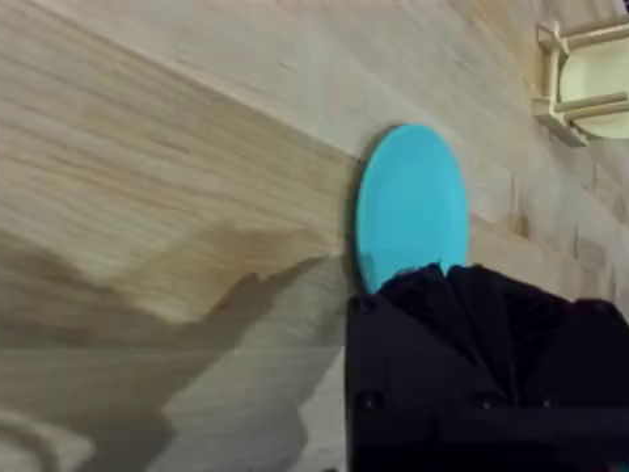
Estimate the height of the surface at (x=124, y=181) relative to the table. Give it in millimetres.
0 mm
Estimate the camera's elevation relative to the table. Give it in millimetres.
144 mm
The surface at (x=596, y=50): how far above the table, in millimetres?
39 mm
